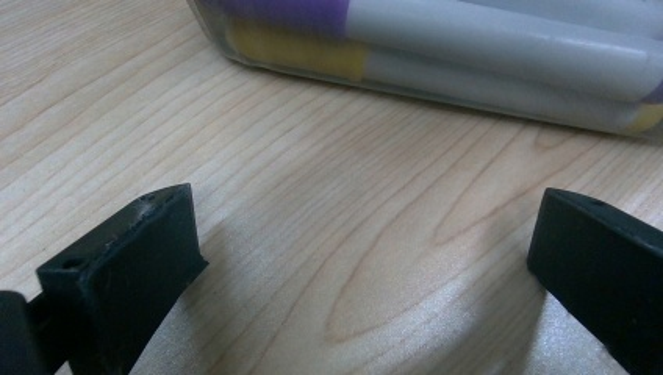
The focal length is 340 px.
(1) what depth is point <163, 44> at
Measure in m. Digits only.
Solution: 0.131
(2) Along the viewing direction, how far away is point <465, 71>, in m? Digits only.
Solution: 0.105
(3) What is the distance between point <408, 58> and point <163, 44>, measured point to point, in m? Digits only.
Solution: 0.094
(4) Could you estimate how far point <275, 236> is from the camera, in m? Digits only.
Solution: 0.100
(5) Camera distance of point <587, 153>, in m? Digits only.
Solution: 0.113
